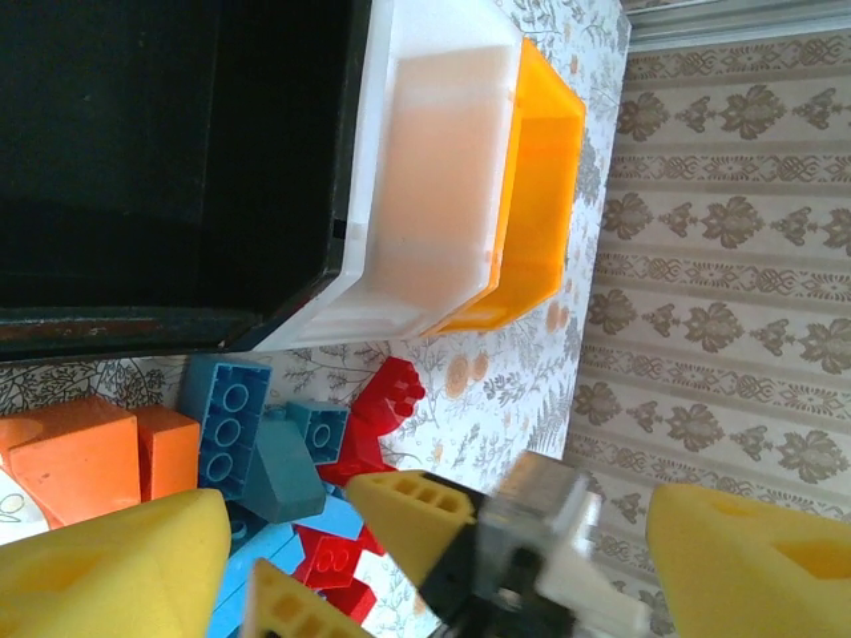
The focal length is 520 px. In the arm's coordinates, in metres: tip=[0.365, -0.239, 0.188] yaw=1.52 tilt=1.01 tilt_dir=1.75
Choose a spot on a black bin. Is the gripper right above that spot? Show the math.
Black bin: pixel (160, 146)
Where the gripper would land: (79, 372)
Gap right in the image ≈ 0.054 m
Gap up in the image ≈ 0.074 m
Image right, in the arm's axes = (cos(yaw), sin(yaw)) = (cos(1.52), sin(1.52)) = (0.051, 0.999)
Image up, in the arm's axes = (-sin(yaw), cos(yaw)) = (-0.999, 0.051)
Move = gap right × image right + gap up × image up = 0.054 × (0.051, 0.999) + 0.074 × (-0.999, 0.051) = (-0.071, 0.058) m
Goal = tip + move = (0.365, -0.239) + (-0.071, 0.058) = (0.294, -0.181) m
Length of the move = √((-0.071)² + 0.058²) = 0.092 m
Lined up (within 0.02 m)? 0.092 ≥ 0.02, so no
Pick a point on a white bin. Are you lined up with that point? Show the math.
White bin: pixel (432, 173)
Where the gripper would land: (79, 372)
Gap right in the image ≈ 0.197 m
Gap up in the image ≈ 0.063 m
Image right, in the arm's axes = (cos(yaw), sin(yaw)) = (cos(1.52), sin(1.52)) = (0.051, 0.999)
Image up, in the arm's axes = (-sin(yaw), cos(yaw)) = (-0.999, 0.051)
Move = gap right × image right + gap up × image up = 0.197 × (0.051, 0.999) + 0.063 × (-0.999, 0.051) = (-0.053, 0.200) m
Goal = tip + move = (0.365, -0.239) + (-0.053, 0.200) = (0.312, -0.039) m
Length of the move = √((-0.053)² + 0.200²) = 0.207 m
Lined up (within 0.02 m)? 0.207 ≥ 0.02, so no
